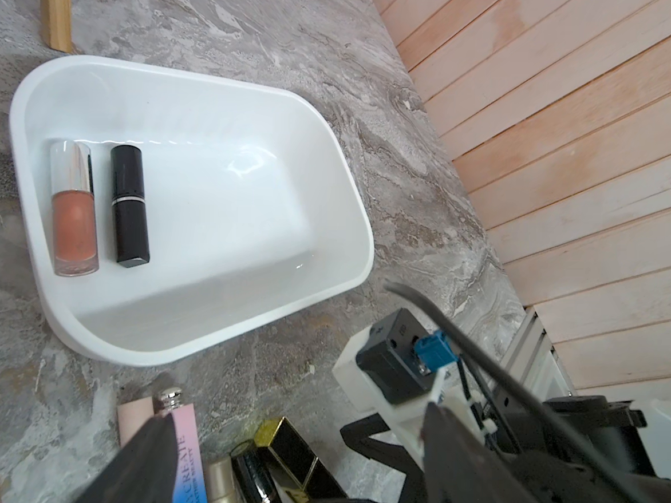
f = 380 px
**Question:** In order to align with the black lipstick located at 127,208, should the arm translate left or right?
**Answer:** left

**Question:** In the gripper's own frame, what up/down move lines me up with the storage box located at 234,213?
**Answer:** down by 5.9 centimeters

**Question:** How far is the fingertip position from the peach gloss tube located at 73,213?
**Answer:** 18.1 centimeters

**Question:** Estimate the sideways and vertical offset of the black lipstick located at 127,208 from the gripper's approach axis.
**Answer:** left by 10.7 centimeters, down by 2.1 centimeters

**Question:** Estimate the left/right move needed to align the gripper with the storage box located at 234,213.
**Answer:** left by 5.4 centimeters

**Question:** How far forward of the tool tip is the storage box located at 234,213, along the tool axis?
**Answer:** 21.9 centimeters

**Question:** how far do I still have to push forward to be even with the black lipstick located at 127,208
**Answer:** 15.2 centimeters

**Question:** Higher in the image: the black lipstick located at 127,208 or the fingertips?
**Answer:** the black lipstick located at 127,208

